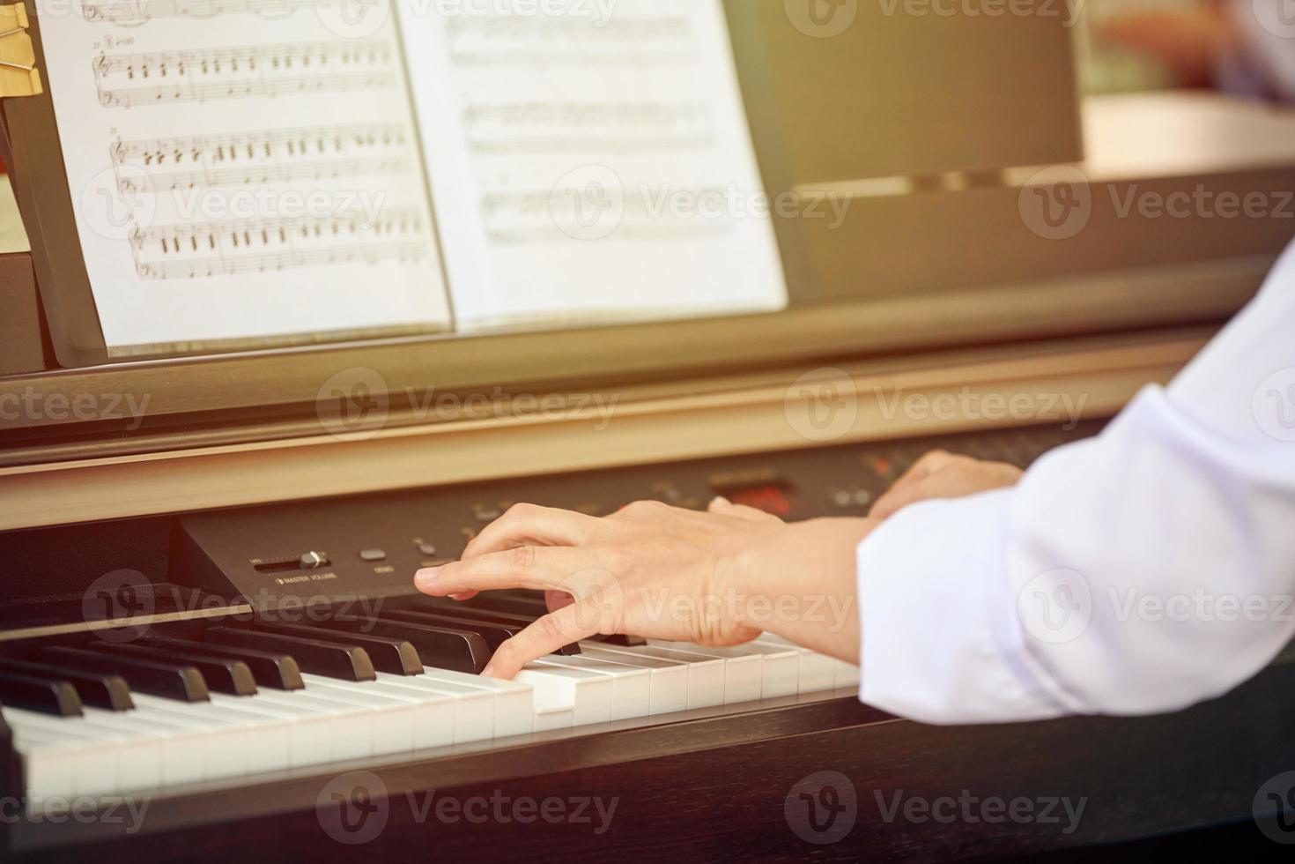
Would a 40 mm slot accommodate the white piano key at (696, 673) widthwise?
yes
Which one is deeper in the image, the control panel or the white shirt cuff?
control panel
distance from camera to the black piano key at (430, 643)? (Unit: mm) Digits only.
901
